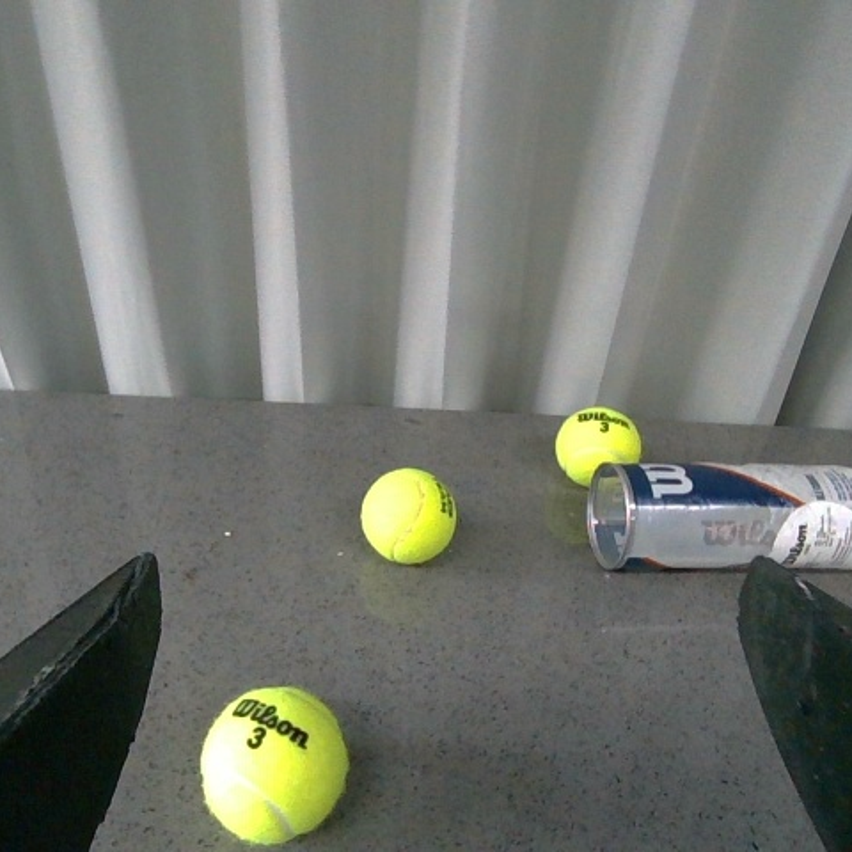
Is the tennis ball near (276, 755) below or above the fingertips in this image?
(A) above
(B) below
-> (B)
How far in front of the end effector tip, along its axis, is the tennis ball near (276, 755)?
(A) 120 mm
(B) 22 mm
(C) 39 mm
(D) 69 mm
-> (A)
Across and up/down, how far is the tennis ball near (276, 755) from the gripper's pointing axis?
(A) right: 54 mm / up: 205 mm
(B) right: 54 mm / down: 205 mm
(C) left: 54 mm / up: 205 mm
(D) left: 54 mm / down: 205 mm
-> (D)
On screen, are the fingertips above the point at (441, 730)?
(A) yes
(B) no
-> (A)
